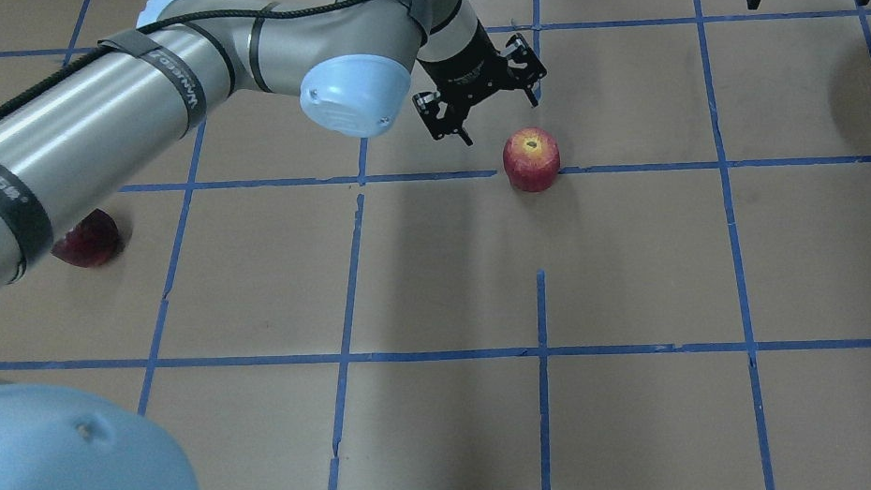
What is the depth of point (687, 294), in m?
0.802
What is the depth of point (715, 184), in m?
0.863
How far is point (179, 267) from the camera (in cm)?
85.9
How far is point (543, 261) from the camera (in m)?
0.830
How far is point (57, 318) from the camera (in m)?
0.837
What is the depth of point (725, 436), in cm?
74.0
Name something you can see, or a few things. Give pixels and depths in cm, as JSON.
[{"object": "red yellow apple", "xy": [531, 155], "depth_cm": 83.0}]
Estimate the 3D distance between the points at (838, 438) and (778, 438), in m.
0.065
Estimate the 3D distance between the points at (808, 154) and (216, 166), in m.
0.808
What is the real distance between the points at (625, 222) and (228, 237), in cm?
52.5
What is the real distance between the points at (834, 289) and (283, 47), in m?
0.677
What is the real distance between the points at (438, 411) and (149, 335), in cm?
38.4
